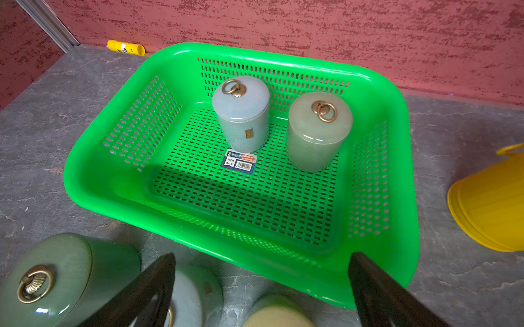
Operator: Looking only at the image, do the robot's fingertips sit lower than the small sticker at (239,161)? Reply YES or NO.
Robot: YES
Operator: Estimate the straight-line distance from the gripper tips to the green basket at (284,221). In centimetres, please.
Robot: 17 centimeters
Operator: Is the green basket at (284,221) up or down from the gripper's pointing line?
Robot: down
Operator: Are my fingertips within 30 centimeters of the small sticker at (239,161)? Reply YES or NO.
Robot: YES
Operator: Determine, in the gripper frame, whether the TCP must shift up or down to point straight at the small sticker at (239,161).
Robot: down
